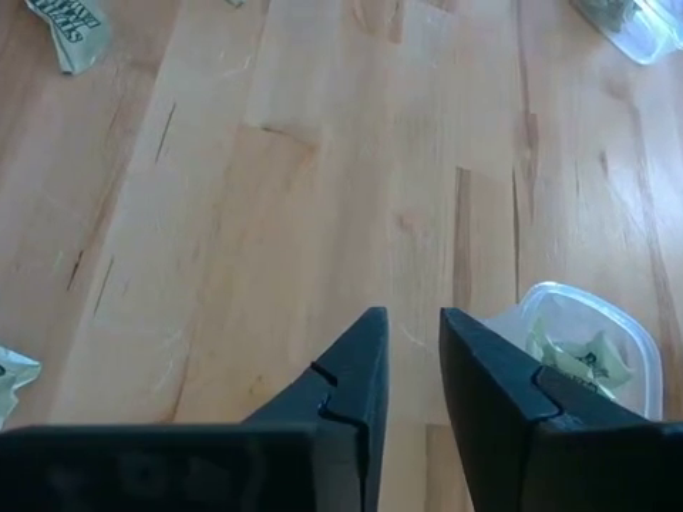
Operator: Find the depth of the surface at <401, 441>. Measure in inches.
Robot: 8.9 in
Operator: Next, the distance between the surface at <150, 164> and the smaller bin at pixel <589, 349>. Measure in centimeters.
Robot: 24.4 cm
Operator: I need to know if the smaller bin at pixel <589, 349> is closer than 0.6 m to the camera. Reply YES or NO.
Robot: YES
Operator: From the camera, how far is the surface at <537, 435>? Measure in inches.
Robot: 2.3 in
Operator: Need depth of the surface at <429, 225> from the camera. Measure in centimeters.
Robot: 27.0 cm
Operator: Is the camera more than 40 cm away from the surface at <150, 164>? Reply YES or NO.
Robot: NO
